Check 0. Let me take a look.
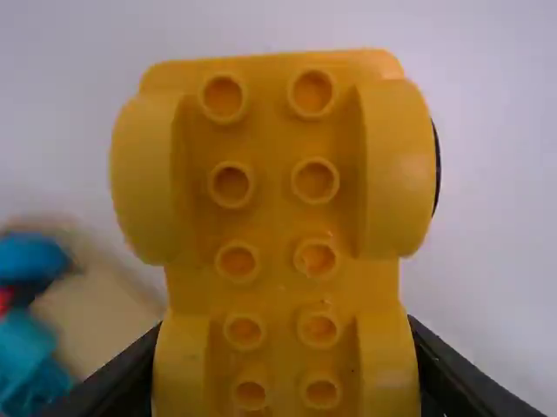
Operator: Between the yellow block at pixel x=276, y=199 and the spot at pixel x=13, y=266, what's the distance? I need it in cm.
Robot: 17.7 cm
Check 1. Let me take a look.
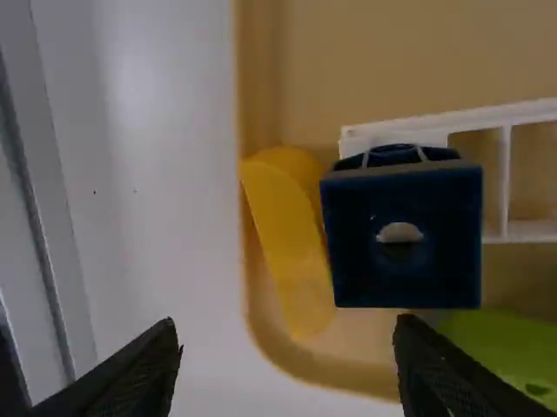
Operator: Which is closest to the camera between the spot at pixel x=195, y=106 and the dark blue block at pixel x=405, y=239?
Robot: the dark blue block at pixel x=405, y=239
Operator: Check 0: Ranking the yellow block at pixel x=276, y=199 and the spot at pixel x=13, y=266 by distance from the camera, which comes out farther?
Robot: the spot at pixel x=13, y=266
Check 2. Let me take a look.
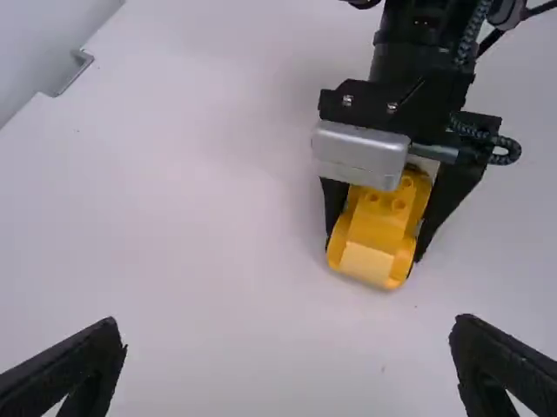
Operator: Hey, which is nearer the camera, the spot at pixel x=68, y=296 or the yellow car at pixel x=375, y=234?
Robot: the yellow car at pixel x=375, y=234
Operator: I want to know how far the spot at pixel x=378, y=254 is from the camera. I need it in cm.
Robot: 22.3 cm
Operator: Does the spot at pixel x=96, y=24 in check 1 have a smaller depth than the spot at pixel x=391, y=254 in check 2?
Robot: yes
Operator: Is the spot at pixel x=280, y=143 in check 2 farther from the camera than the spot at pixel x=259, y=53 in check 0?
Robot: yes
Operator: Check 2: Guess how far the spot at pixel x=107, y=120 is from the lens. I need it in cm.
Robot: 34.5 cm
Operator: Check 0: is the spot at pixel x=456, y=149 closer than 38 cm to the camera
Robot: yes
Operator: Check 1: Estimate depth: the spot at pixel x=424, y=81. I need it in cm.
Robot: 10.9 cm
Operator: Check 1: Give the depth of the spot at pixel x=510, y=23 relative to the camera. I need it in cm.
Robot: 9.9 cm
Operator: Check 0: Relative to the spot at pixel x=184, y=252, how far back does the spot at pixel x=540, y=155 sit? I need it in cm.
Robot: 11.3 cm
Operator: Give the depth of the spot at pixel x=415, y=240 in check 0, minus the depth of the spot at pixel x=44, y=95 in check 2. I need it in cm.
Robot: -30.9 cm
